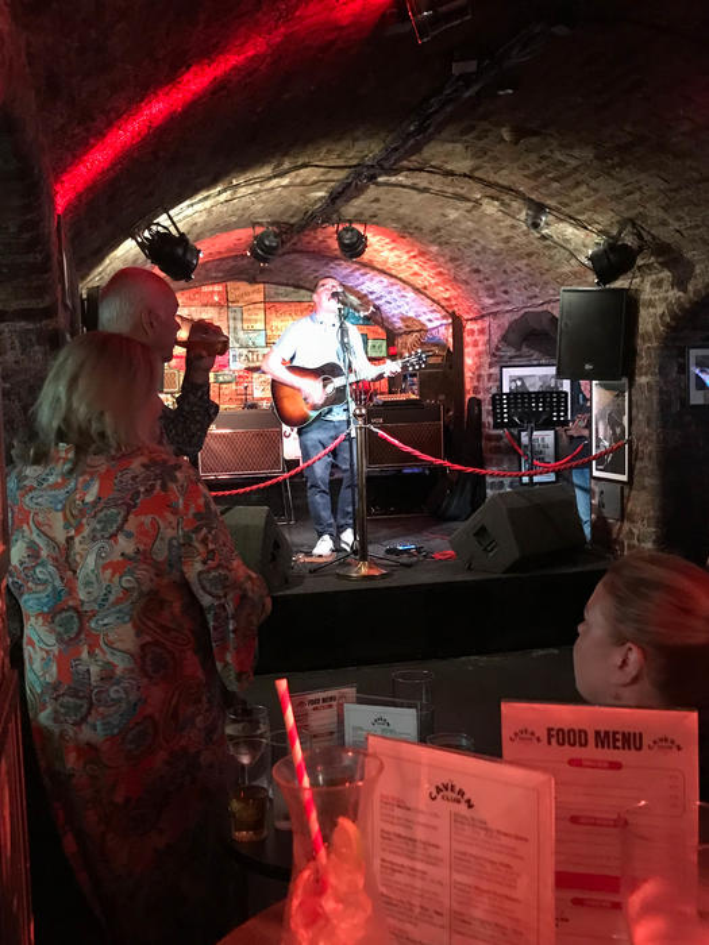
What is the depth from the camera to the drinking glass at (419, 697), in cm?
203.5
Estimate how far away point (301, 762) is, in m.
0.919
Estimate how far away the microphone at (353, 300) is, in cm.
533.6
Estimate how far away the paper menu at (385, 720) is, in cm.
162.9
